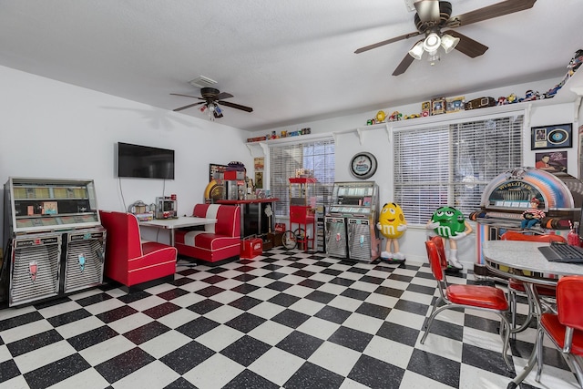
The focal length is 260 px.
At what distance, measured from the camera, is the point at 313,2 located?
7.48ft

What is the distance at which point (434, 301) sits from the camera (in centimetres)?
318

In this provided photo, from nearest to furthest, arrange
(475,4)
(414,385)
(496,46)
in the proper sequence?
(414,385) < (475,4) < (496,46)

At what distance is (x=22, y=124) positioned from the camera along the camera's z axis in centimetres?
363

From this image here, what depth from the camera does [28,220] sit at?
324 centimetres

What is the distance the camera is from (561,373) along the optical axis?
6.44 ft

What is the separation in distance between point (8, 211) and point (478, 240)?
20.7 feet

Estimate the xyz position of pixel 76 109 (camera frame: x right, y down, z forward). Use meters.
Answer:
(-3.37, -1.33, 4.14)

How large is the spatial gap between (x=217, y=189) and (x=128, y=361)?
425cm

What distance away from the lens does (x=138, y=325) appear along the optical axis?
8.76ft

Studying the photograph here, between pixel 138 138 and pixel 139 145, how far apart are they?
136 mm

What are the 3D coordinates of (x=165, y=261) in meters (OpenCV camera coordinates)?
(-1.86, 0.98, 3.88)

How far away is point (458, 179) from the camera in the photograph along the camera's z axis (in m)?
4.63

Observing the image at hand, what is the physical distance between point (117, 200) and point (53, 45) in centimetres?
248

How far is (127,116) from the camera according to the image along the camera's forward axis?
4758mm

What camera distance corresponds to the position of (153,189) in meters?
5.14

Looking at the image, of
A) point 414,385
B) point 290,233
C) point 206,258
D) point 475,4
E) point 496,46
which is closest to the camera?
point 414,385

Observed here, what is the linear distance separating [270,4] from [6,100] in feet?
12.6

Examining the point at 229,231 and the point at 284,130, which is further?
the point at 284,130

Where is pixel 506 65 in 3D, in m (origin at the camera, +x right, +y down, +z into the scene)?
(2.84, -1.71, 3.49)

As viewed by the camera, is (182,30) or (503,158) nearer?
(182,30)

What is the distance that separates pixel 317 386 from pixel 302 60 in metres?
3.36

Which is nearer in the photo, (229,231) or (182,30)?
(182,30)
